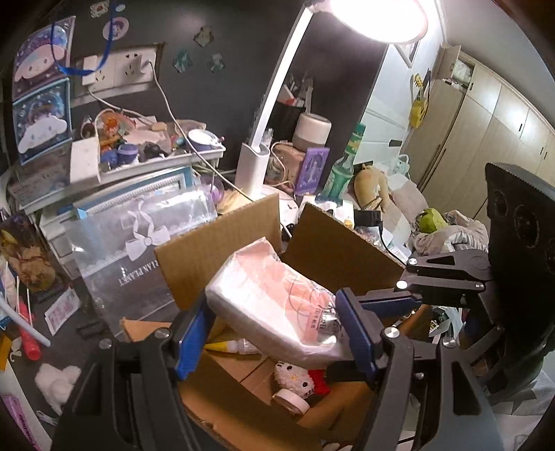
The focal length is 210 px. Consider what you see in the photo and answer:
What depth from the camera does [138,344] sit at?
2.63 inches

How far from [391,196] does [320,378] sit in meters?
1.342

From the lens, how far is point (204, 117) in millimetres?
421

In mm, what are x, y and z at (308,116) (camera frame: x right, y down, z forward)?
(81, -300, 476)

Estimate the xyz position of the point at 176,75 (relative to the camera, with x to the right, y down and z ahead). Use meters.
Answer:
(-0.201, -0.319, 0.302)

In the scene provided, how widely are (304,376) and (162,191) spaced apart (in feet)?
1.009

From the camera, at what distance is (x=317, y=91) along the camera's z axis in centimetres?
49.8

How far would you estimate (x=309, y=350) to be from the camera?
3.40 inches

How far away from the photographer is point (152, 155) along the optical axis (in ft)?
0.807

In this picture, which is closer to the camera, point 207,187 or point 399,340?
point 399,340

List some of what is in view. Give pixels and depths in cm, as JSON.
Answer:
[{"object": "open cardboard box", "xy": [222, 239], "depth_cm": 16.9}, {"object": "desk lamp", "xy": [257, 163], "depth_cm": 39.9}, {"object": "tape roll", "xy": [291, 399], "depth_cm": 17.4}, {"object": "small yellow-capped bottle", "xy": [232, 346], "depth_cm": 22.7}]

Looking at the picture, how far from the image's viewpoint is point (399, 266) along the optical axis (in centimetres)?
16.4

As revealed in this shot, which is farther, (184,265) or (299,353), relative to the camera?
(184,265)

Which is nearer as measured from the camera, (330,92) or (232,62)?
(232,62)

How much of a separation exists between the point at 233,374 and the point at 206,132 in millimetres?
350

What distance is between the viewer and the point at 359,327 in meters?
0.080

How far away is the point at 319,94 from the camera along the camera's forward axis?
499mm

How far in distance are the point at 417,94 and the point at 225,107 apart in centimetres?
208.9
